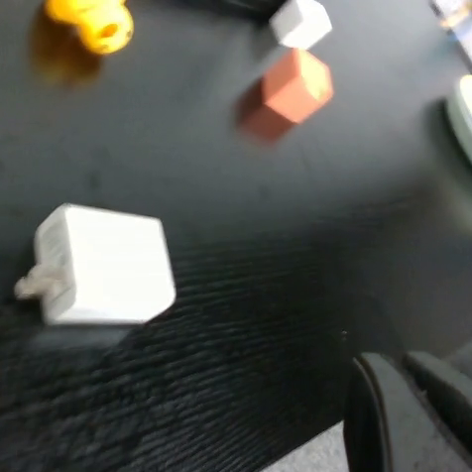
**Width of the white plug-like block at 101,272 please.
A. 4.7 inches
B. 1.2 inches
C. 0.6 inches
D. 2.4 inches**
D.

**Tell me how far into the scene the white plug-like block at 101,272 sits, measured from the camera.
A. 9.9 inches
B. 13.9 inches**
A.

